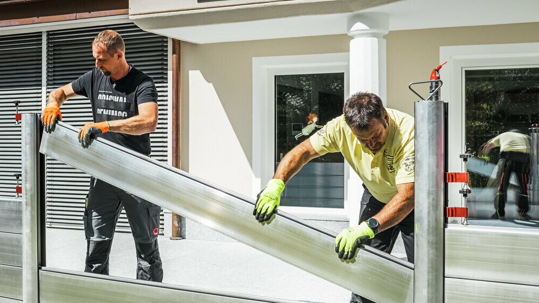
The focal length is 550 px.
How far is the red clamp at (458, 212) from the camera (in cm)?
234.6
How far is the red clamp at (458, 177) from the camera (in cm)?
238.1
